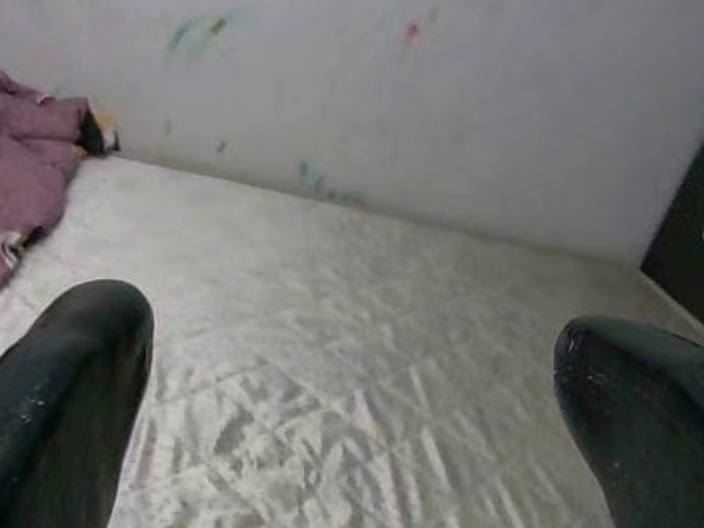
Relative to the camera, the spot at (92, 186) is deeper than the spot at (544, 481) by 399 mm.
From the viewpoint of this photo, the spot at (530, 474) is 758 mm away.
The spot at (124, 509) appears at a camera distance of 550 mm.
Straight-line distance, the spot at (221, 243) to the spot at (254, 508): 576 mm.
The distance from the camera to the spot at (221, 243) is 1091 mm.
